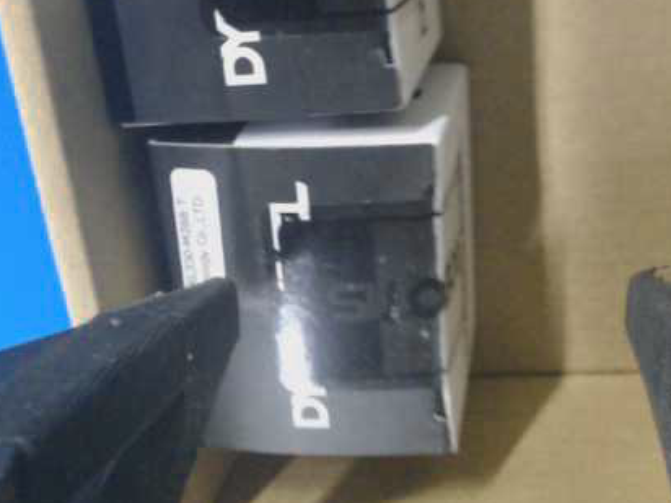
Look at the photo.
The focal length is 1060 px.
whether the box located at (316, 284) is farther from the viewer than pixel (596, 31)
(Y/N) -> N.
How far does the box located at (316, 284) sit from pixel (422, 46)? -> 45 mm.
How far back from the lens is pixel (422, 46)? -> 181 mm.
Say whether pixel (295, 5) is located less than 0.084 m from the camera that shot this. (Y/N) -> N.
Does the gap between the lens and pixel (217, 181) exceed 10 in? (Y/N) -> N.
